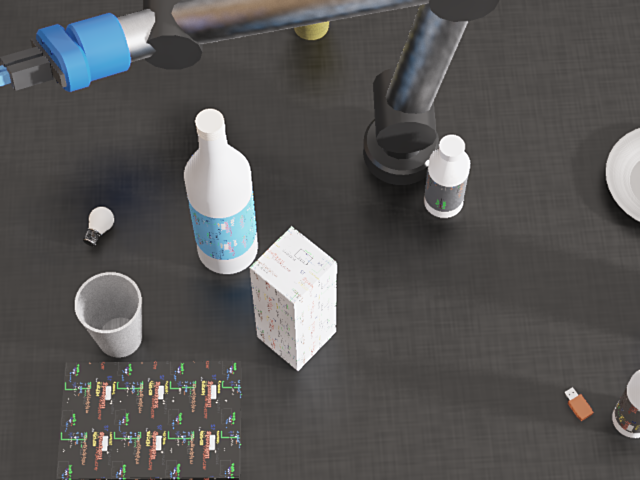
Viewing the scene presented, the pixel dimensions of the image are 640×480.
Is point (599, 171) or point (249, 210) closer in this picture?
point (249, 210)

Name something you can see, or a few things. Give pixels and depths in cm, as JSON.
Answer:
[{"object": "bulb", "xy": [98, 224], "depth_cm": 173.0}, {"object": "plug", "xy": [578, 404], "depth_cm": 163.9}]

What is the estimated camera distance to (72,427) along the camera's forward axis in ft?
5.287

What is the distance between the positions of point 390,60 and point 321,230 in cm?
27.6

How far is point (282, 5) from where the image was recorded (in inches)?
61.96

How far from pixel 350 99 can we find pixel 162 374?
46.3 centimetres

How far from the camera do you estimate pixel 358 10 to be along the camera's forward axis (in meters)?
1.530

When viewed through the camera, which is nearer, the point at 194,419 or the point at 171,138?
the point at 194,419

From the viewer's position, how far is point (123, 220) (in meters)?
1.762

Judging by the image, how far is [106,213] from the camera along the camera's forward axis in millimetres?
1734

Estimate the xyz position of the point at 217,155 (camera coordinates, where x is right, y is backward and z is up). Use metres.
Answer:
(-0.113, -1.513, 0.093)

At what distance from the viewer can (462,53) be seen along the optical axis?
6.158 feet

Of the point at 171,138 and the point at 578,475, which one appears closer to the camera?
the point at 578,475

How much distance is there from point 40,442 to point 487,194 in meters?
0.640

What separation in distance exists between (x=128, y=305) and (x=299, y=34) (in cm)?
46.9

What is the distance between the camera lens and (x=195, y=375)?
1.640 meters

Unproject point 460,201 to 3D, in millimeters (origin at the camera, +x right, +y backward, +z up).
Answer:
(178, -1741, 49)

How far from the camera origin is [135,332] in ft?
5.340
